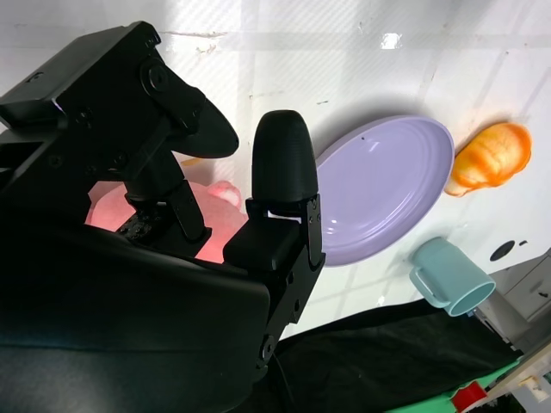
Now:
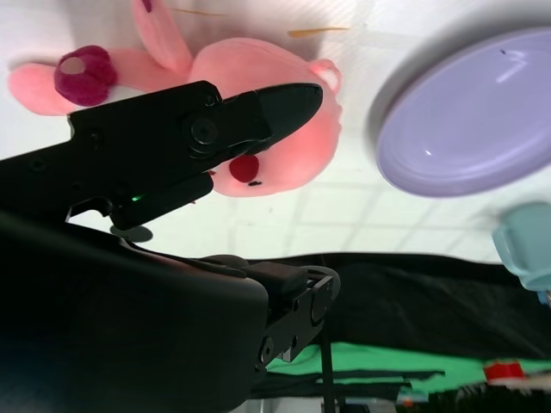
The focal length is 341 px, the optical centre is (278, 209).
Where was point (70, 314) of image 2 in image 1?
on the gripper
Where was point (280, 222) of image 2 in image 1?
hidden
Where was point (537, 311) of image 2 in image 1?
[470, 326]
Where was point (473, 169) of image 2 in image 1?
[374, 229]
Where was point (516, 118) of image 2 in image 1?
[391, 182]
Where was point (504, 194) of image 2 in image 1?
[405, 240]
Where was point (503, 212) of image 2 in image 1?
[411, 255]
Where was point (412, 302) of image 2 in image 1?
[367, 359]
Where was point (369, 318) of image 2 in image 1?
[334, 392]
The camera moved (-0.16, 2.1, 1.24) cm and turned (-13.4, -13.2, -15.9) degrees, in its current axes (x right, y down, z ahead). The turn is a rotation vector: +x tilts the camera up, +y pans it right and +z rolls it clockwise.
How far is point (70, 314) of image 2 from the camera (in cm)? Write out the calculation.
In image 1: it moves with the camera, so can't triangulate
Depth by eye ≈ 5.3 cm
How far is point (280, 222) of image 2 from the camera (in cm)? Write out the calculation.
In image 1: hidden, so can't triangulate
Depth by eye ≈ 48.6 cm
